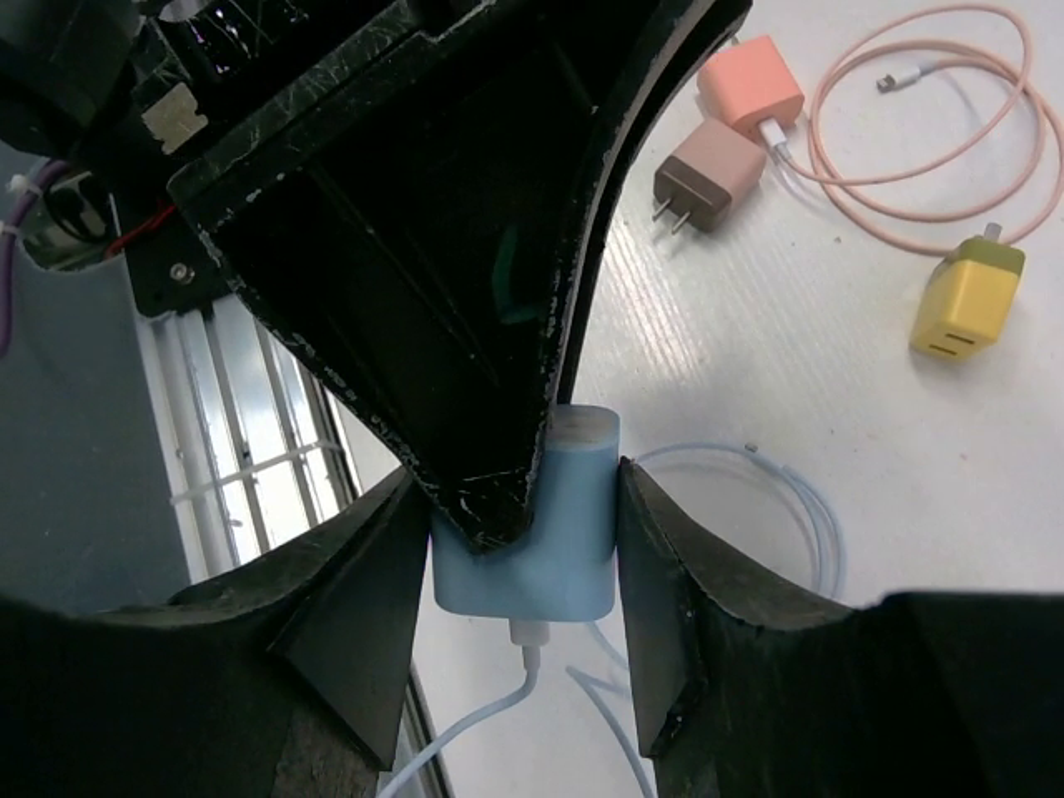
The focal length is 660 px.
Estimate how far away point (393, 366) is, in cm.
11.6
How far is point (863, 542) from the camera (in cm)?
30.3
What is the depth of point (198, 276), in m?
0.38
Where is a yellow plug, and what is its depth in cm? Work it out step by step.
Pixel: (966, 303)
Edges: (931, 279), (1009, 305)
Span in pixels = √((1009 - 931)² + (305 - 279)²) = 82 px
True span ≈ 3.8 cm
Distance = focal length · true span / span in pixels = 660 · 3.8 / 82 = 30.6 cm
